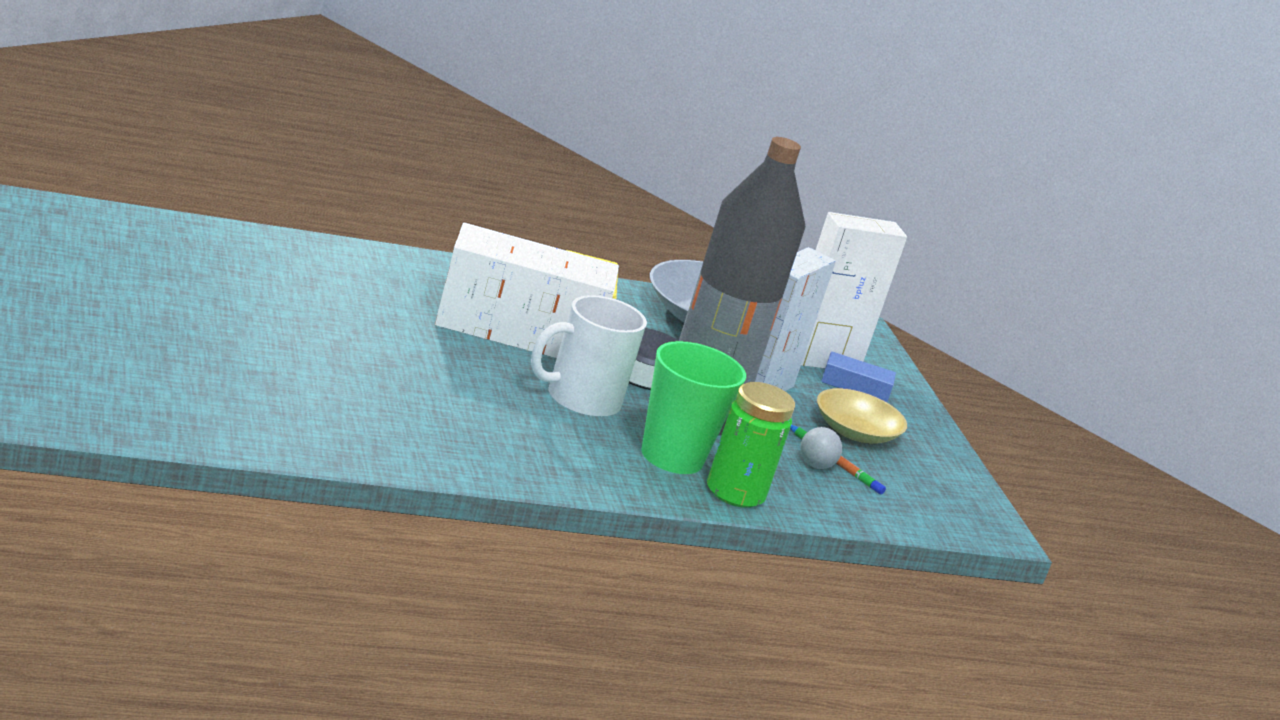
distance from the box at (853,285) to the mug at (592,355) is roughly 0.38 m
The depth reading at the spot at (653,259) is 4.78 m.
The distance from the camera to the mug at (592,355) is 2.16 m.
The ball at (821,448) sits 2.19 m from the camera.
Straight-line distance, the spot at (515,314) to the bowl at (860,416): 0.40 m.
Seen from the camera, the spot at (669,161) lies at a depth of 5.09 m.
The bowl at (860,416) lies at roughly 2.35 m from the camera.
